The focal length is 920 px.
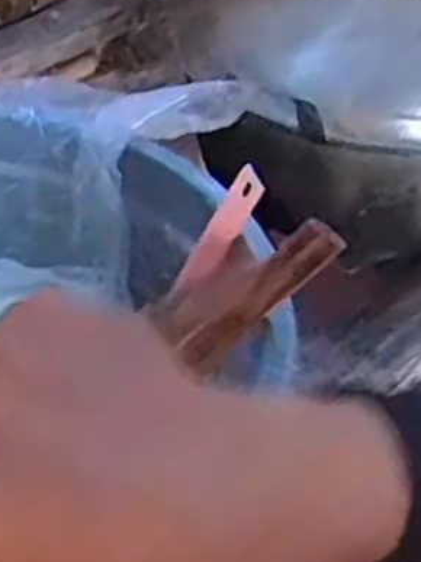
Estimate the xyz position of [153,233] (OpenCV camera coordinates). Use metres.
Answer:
(-0.039, -0.032, 0.622)

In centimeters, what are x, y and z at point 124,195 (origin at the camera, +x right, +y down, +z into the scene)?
(-5.8, -5.7, 62.3)

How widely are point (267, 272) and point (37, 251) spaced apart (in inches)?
10.46

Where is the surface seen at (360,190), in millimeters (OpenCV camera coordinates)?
(158, -94, 994)

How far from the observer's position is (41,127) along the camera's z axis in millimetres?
631

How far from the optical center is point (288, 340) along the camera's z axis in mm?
483

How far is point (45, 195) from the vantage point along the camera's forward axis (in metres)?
0.66

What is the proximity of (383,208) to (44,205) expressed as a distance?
0.46 m

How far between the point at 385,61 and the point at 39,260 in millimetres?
513

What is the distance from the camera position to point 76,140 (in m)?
0.60

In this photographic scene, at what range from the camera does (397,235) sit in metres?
1.03

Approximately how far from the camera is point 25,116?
63.3cm

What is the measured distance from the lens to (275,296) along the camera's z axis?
46.8cm

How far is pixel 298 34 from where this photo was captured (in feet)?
3.46

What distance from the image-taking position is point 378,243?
1037 millimetres

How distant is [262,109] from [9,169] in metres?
0.40

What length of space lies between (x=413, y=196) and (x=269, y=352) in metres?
0.56
